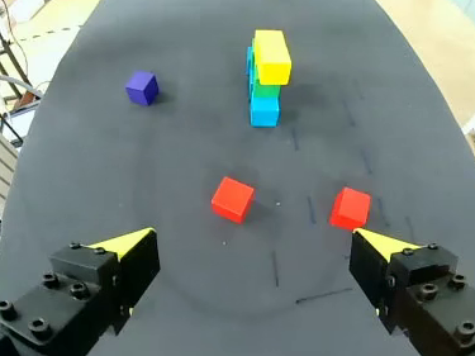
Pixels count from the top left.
Input: 2 inches of clearance, enough for the yellow cube at (274, 65)? Answer yes or no.
Output: Yes.
